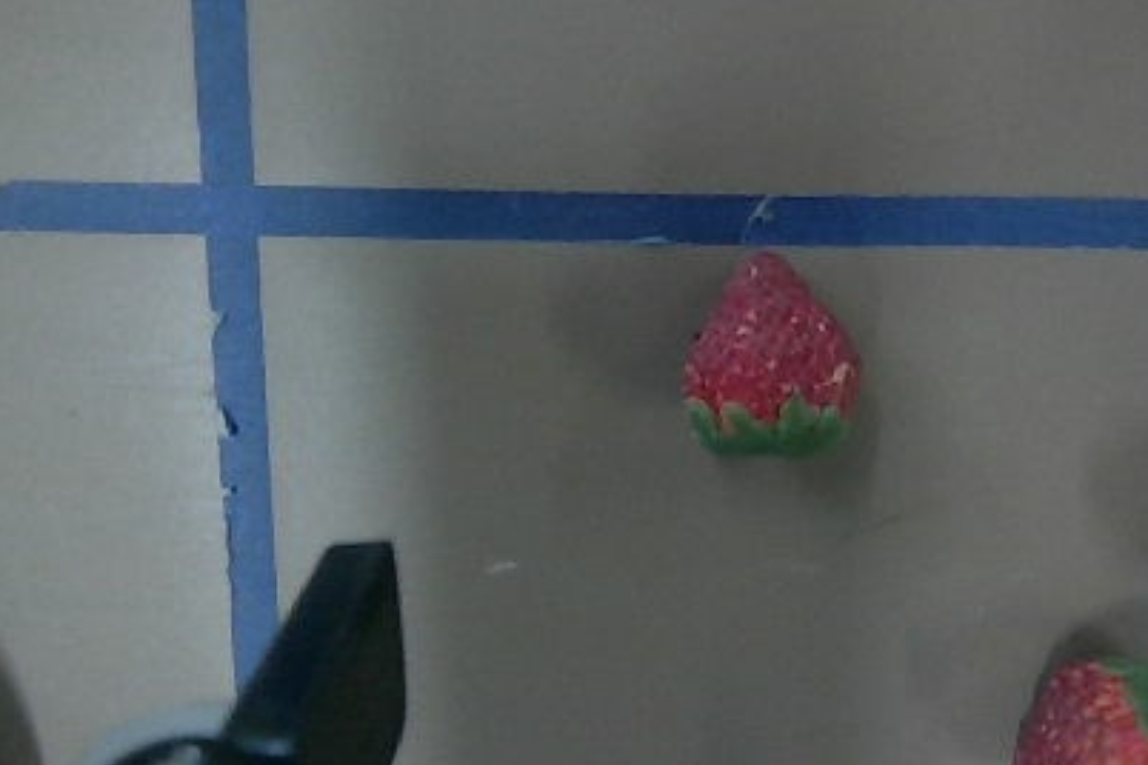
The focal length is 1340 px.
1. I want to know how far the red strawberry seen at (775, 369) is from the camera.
22.8 cm
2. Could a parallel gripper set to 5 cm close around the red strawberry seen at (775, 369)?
yep
